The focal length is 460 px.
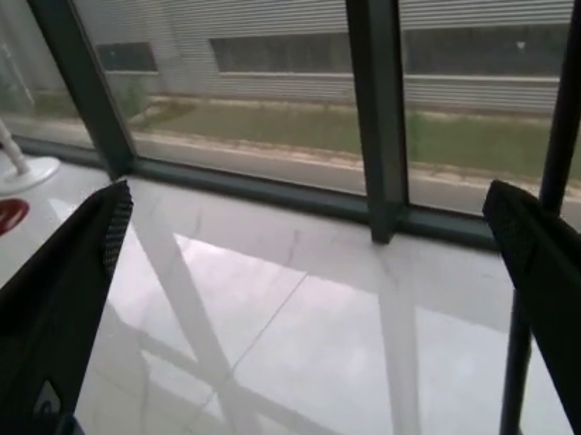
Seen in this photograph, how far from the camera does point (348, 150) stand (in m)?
1.355

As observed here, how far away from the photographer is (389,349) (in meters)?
1.066

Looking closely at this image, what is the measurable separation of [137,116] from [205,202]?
18.03 inches

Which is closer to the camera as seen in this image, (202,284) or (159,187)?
(202,284)

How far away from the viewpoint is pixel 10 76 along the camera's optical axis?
1961mm

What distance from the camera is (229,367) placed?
3.550 ft

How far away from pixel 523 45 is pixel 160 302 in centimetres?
108.2

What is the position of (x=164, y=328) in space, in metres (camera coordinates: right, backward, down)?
(-0.326, -1.191, 0.288)

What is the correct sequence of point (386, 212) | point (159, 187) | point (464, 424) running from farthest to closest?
point (159, 187) → point (386, 212) → point (464, 424)

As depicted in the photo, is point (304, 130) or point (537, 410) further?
point (304, 130)

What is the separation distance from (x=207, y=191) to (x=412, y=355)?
892mm

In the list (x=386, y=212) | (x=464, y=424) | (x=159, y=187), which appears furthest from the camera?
(x=159, y=187)

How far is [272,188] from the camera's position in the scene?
1520mm

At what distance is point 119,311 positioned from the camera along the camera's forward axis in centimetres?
126.0

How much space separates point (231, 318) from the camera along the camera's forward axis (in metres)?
1.188

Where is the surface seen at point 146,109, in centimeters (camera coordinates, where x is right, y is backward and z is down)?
(-52.7, -165.5, -39.6)

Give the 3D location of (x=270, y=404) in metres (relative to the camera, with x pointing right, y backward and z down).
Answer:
(-0.043, -1.007, 0.406)

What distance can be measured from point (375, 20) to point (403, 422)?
830mm

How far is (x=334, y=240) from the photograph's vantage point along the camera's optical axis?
4.395 ft

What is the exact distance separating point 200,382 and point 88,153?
1187mm

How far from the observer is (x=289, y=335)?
44.32 inches

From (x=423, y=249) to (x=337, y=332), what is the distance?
0.347 m

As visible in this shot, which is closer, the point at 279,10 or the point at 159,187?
the point at 279,10
